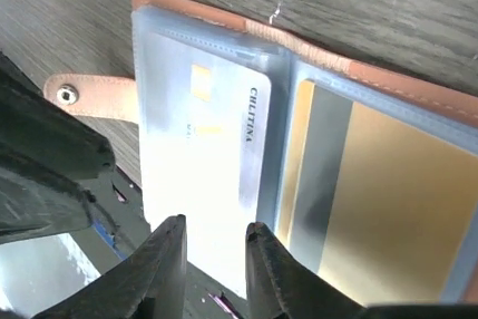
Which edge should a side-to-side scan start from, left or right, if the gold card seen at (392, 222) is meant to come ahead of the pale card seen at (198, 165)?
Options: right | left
right

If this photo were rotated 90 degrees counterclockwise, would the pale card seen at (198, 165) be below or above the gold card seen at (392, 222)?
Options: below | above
below

